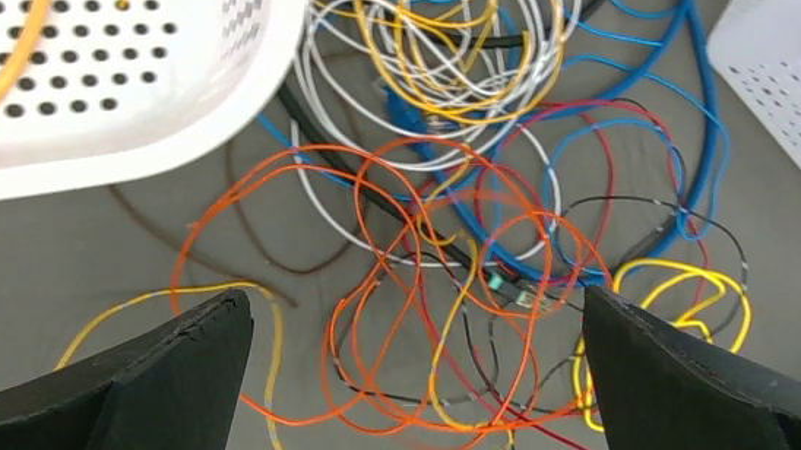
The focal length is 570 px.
**how far from the white basket at (126, 95) are the gripper tips right now
1) 36 centimetres
2) 18 centimetres**
2) 18 centimetres

